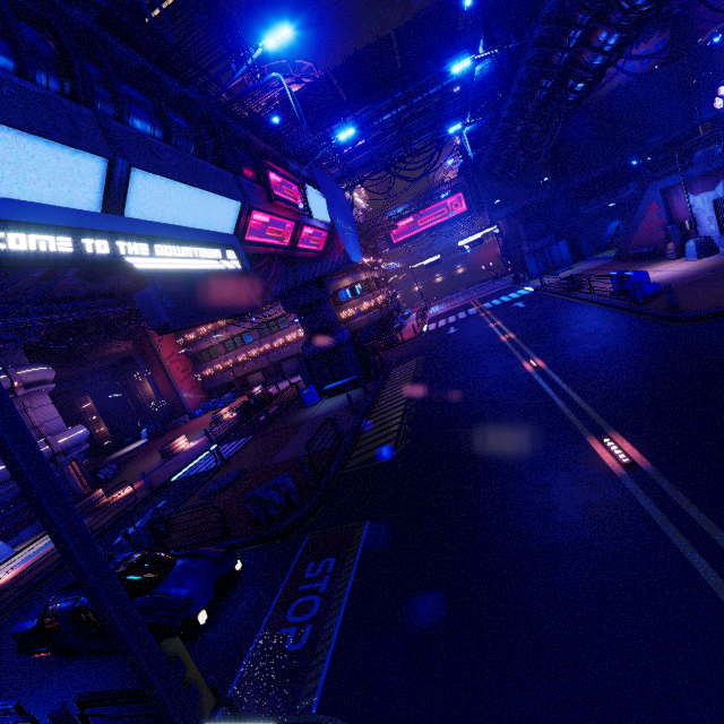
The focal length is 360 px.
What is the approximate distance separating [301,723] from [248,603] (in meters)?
3.32

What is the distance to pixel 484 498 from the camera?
8.17 m

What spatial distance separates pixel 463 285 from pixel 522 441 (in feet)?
226

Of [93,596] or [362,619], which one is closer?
[93,596]

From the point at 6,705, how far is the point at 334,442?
1055 cm

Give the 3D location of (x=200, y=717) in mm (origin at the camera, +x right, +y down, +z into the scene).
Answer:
(-1646, 3634, 3697)

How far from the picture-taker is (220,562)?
823 cm

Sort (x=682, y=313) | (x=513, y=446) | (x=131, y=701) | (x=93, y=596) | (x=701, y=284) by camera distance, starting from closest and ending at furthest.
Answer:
(x=93, y=596), (x=131, y=701), (x=513, y=446), (x=682, y=313), (x=701, y=284)

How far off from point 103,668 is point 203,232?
9.55m

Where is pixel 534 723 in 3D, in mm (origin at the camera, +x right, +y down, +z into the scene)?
(1960, 4107, 4113)

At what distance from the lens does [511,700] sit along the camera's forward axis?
4.40 meters

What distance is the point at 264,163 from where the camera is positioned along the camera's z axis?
1312cm

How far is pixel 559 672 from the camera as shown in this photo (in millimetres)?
4477

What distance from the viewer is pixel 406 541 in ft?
25.8

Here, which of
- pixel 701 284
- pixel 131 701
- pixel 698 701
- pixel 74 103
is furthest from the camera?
pixel 701 284

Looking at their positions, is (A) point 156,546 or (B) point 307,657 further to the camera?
(A) point 156,546

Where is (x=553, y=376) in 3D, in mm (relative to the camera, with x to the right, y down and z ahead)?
(6911, 510, 13047)

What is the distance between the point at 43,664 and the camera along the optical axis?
891cm

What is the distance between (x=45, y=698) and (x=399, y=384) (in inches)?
658

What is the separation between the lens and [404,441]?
12.8m

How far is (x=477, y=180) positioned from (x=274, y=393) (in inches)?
1167

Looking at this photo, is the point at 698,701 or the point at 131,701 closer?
the point at 698,701

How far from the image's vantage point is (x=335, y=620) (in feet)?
21.7
